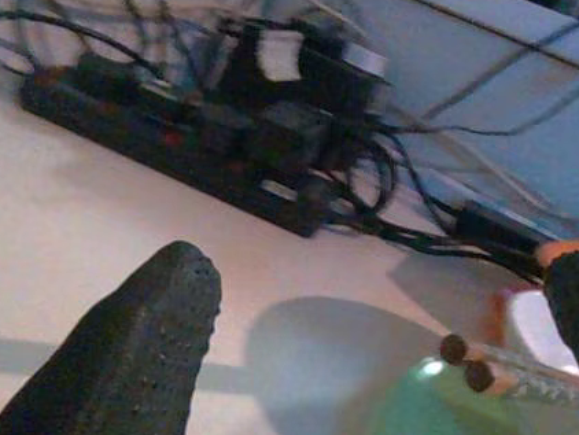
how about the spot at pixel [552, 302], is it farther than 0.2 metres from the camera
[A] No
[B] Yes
[A]
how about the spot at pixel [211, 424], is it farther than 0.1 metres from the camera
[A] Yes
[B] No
[A]
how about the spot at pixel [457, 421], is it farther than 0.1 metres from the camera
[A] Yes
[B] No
[A]
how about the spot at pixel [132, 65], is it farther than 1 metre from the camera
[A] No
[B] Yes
[A]
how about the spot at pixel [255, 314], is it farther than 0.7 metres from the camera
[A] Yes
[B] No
[B]
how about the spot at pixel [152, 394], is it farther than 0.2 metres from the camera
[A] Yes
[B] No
[B]
